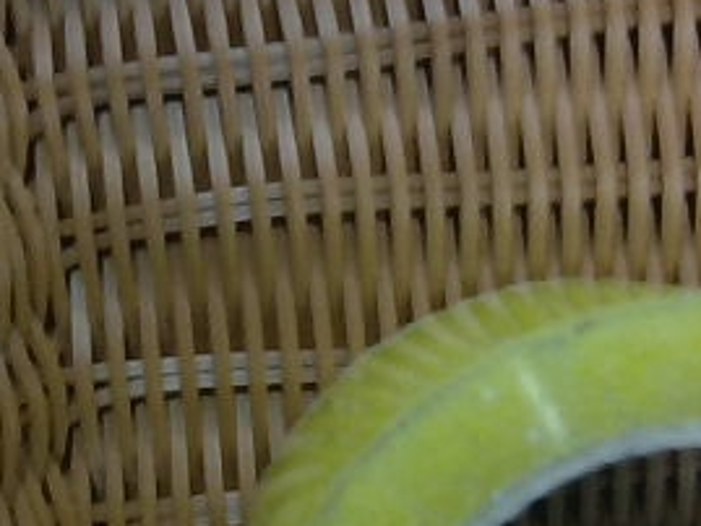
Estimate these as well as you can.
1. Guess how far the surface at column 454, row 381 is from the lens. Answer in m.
0.142m
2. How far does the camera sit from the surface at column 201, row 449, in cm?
19.0cm
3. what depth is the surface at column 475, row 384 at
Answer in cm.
14.1cm
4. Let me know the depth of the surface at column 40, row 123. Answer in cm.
18.0cm
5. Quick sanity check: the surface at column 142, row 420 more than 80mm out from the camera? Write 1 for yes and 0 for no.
1
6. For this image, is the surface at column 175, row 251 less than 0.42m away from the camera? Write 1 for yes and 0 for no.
1
